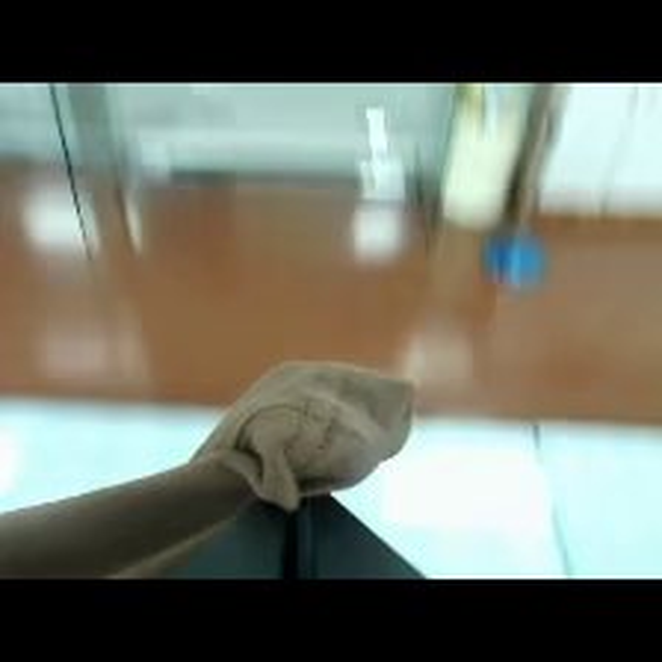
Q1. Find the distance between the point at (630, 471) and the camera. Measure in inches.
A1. ~32 inches

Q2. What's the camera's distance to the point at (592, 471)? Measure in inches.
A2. ~32 inches

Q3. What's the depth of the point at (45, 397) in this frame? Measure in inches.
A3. ~35 inches

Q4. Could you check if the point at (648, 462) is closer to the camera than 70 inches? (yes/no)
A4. yes

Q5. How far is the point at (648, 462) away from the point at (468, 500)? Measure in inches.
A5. ~9 inches

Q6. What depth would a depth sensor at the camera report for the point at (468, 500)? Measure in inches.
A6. ~31 inches

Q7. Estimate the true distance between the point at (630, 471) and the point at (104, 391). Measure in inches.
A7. ~26 inches

